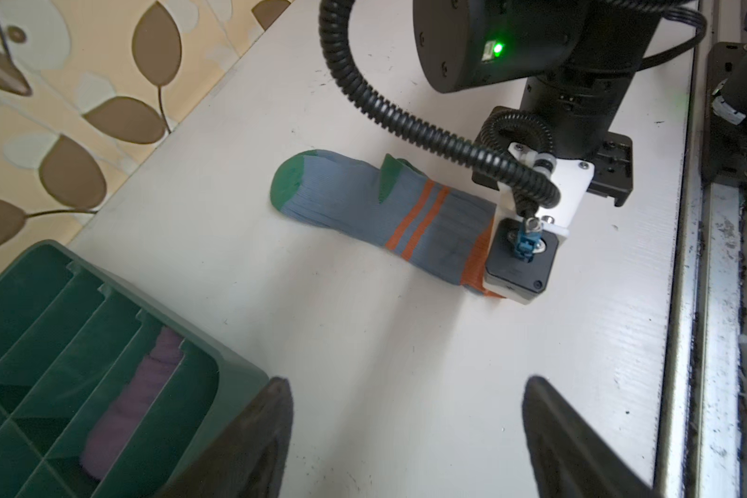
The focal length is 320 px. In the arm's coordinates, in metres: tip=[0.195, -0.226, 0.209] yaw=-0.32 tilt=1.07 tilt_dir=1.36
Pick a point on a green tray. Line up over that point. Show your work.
Green tray: at (59, 328)
Spot straight below the gripper: (454, 425)
Error right in the picture ~ -0.385 m
Error up in the picture ~ 0.080 m
Picture right, in the arm's axes = (cos(yaw), sin(yaw)) = (cos(-0.32), sin(-0.32)) = (0.949, -0.315)
Picture up, in the arm's axes = (-sin(yaw), cos(yaw)) = (0.315, 0.949)
Move = error right * picture right + error up * picture up = -0.385 * (0.949, -0.315) + 0.080 * (0.315, 0.949) = (-0.340, 0.197) m
New position = tip + move = (0.195, -0.226) + (-0.340, 0.197) = (-0.145, -0.029) m
Length of the move = sqrt((-0.340)**2 + 0.197**2) = 0.393 m
Lined up before the move (within 0.02 m)? 0.393 >= 0.02, so no
